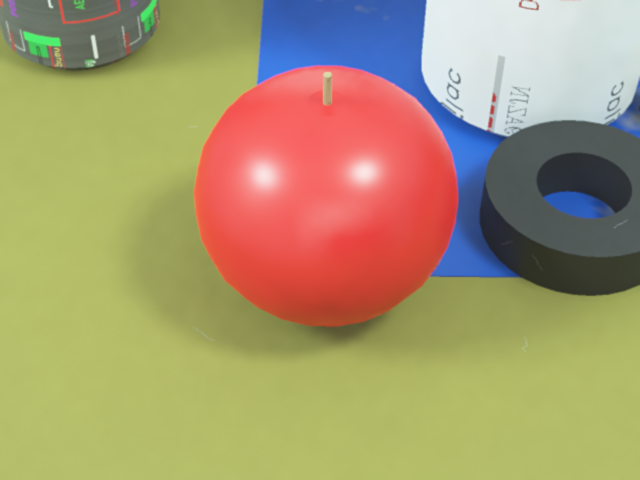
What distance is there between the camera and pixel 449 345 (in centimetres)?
36.4

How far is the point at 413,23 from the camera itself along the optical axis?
1.575 feet

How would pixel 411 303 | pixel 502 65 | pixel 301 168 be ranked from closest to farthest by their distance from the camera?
pixel 301 168, pixel 411 303, pixel 502 65

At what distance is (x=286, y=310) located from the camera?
0.339 metres

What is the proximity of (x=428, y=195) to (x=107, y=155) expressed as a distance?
0.481ft

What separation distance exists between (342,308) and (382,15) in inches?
7.49

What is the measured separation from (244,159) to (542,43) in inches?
4.93

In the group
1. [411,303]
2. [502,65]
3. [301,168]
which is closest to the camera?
[301,168]

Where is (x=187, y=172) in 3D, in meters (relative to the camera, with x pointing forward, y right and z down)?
(0.418, -0.048, -0.025)

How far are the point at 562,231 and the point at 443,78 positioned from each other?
8.6 centimetres

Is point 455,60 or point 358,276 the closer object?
point 358,276

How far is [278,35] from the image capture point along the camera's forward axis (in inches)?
18.66

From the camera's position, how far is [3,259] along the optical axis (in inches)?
15.27

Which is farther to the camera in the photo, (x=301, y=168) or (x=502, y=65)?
(x=502, y=65)

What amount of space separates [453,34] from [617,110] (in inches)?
2.76

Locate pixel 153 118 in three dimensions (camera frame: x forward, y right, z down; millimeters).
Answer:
(438, -64, -46)

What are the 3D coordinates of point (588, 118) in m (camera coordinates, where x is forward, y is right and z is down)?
(0.418, 0.098, -0.044)

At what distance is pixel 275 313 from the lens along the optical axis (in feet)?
1.128

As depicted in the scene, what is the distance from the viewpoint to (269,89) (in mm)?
339

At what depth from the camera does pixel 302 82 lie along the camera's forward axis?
1.106 feet

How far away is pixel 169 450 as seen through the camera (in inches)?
13.25

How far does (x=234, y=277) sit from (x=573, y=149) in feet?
0.444

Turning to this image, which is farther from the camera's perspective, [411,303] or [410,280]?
[411,303]
